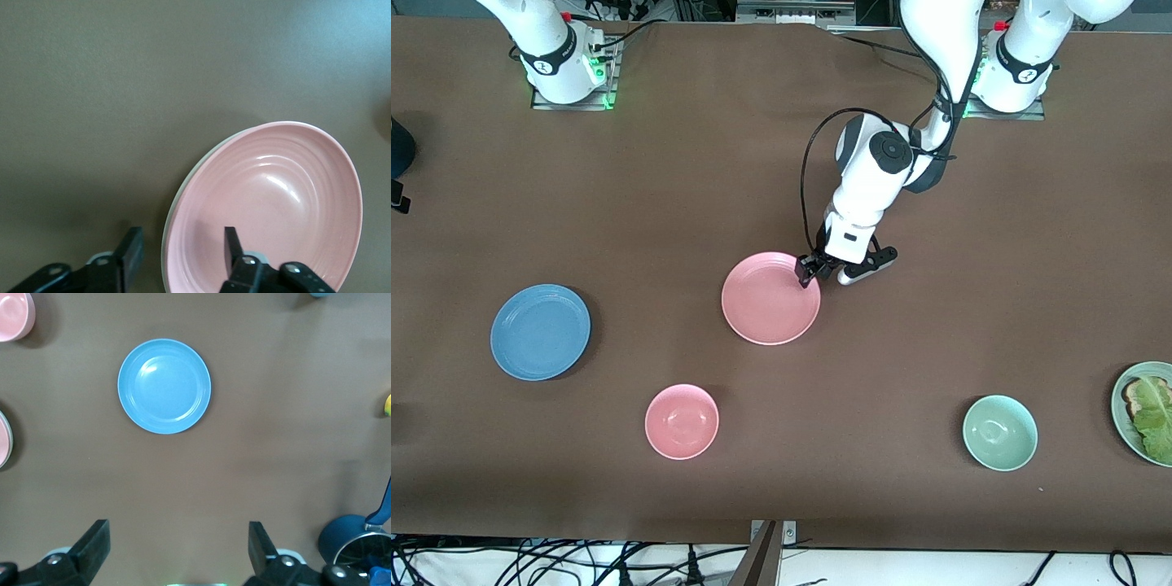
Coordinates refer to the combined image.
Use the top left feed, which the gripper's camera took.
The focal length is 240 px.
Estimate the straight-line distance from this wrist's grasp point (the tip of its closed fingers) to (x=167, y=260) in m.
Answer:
0.02

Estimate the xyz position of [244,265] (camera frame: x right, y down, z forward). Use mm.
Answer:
(22, 54, 109)

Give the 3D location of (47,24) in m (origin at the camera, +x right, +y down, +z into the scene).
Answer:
(-0.102, -0.084, 0.159)

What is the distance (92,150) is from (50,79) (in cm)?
5.6

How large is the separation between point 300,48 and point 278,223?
173 mm

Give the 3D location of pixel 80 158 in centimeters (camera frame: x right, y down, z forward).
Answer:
(-8.6, 0.7, 17.1)

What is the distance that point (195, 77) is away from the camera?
19.9 cm

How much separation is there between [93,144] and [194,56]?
10.7cm

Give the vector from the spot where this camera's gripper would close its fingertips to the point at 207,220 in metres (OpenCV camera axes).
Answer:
(0.018, -0.010, 0.009)

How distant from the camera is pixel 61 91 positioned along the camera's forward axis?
165 millimetres

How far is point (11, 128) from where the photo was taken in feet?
0.51

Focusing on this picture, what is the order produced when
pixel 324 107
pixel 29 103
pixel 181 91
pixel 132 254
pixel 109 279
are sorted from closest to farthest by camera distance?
pixel 109 279 → pixel 132 254 → pixel 29 103 → pixel 181 91 → pixel 324 107

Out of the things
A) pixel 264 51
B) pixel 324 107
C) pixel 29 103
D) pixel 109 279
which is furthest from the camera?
pixel 324 107

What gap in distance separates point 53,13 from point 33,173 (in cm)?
11.1

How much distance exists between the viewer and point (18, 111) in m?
0.16

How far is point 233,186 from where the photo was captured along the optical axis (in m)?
0.18

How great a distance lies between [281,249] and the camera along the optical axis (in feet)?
0.66

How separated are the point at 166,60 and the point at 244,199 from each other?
0.13 m

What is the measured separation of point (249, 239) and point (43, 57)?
7.92 inches

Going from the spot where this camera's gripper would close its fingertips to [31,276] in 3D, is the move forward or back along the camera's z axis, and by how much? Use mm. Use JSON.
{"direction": "back", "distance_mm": 62}

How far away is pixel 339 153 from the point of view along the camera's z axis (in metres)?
0.20

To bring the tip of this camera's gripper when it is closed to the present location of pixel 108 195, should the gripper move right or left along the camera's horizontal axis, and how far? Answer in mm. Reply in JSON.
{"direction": "left", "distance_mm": 58}

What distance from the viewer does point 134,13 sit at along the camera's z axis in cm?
17.9

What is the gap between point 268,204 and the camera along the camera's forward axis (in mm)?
193

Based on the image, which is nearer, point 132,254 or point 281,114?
point 132,254

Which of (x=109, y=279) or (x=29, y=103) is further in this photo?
(x=29, y=103)

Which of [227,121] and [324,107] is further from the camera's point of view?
[324,107]
